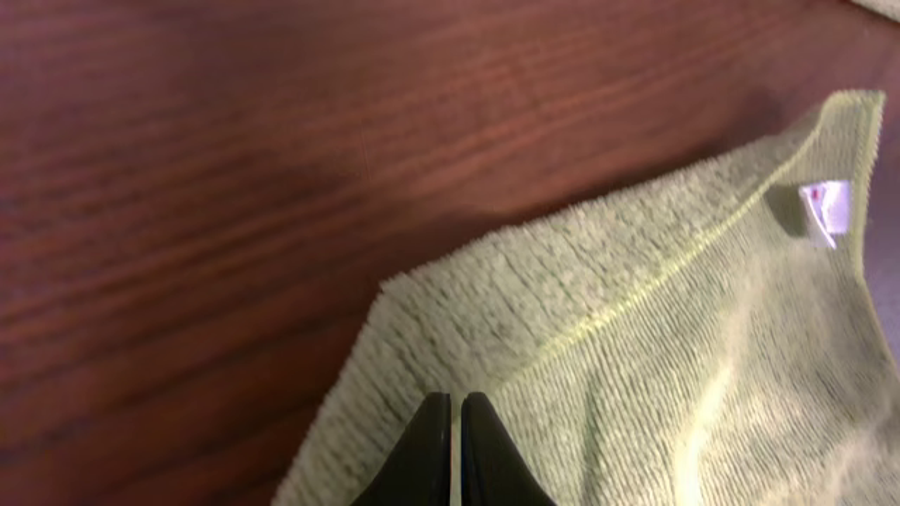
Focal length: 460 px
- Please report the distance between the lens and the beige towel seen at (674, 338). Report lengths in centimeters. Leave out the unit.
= 14.3
